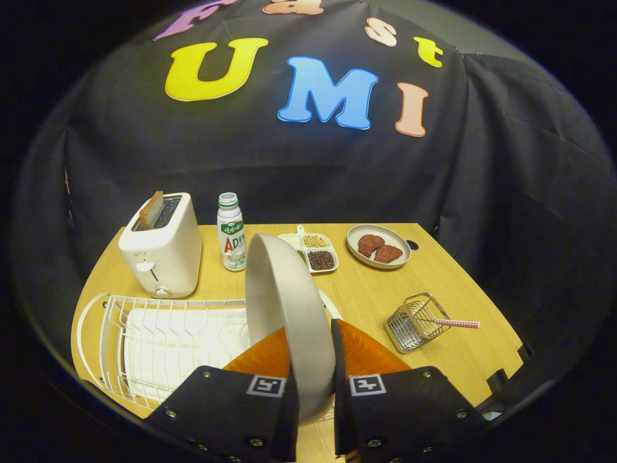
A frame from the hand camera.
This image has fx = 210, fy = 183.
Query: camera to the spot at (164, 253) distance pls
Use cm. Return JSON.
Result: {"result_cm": 28.9}
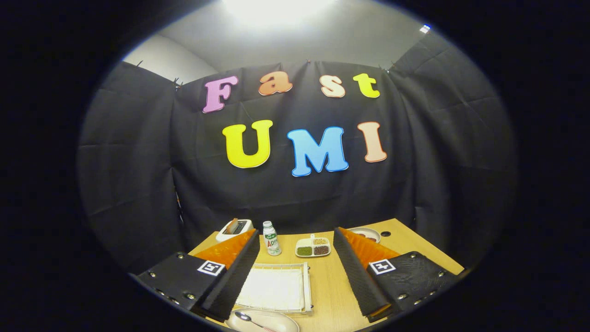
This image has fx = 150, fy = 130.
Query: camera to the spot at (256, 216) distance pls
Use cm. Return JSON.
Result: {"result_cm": 85.3}
